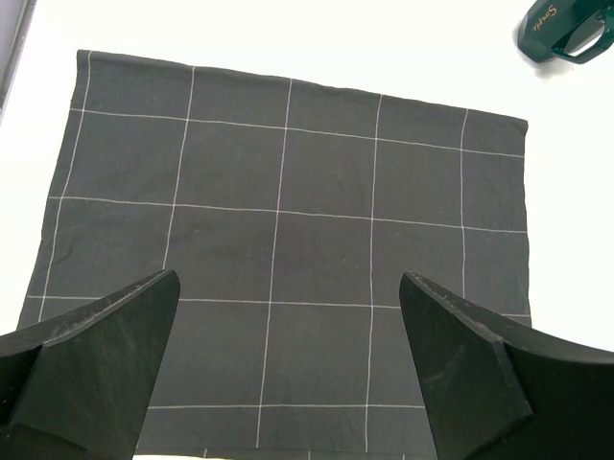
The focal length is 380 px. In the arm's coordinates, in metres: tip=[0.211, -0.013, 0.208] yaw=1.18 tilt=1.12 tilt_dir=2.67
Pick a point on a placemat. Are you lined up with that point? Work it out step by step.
Placemat: at (288, 192)
Spot straight below the gripper: (262, 303)
Error right in the image ≈ 0.023 m
Error up in the image ≈ 0.107 m
Image right, in the arm's axes = (cos(yaw), sin(yaw)) = (cos(1.18), sin(1.18)) = (0.381, 0.925)
Image up, in the arm's axes = (-sin(yaw), cos(yaw)) = (-0.925, 0.381)
Move = error right × image right + error up × image up = 0.023 × (0.381, 0.925) + 0.107 × (-0.925, 0.381) = (-0.090, 0.062) m
Target = tip + move = (0.211, -0.013) + (-0.090, 0.062) = (0.121, 0.049) m
Distance to move = √((-0.090)² + 0.062²) = 0.109 m
Lined up (within 0.02 m)? 0.109 ≥ 0.02, so no
